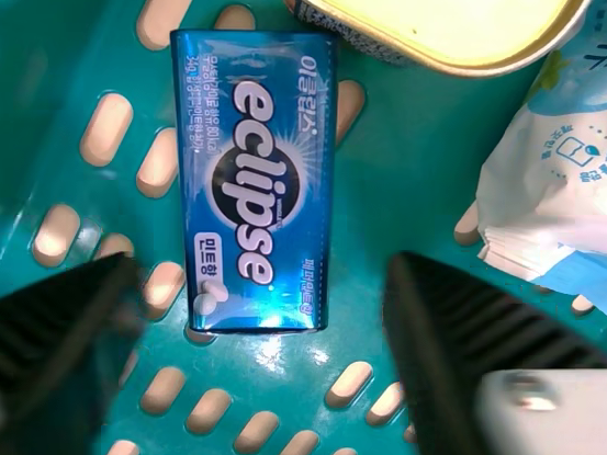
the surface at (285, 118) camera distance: 10.3 cm.
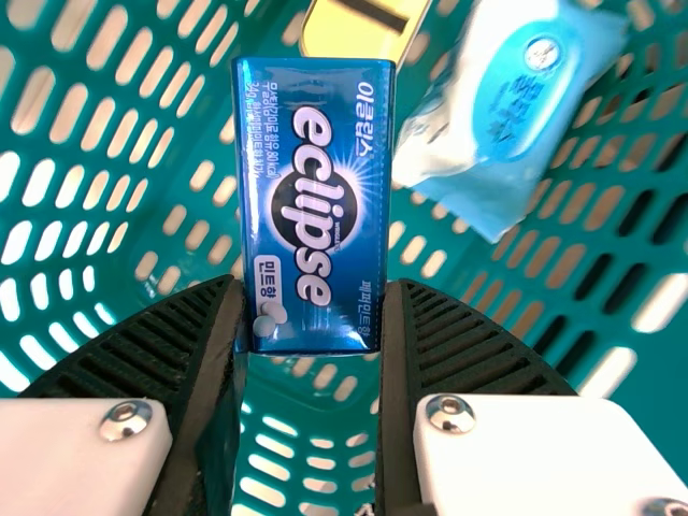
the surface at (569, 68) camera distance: 22.3 cm.
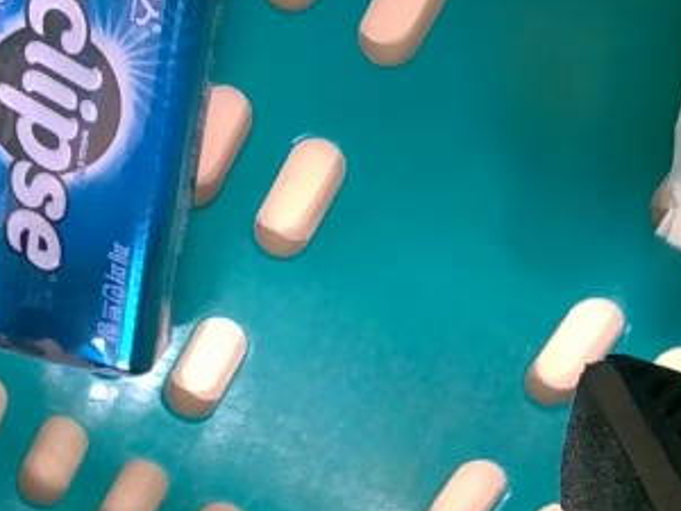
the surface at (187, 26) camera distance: 13.0 cm.
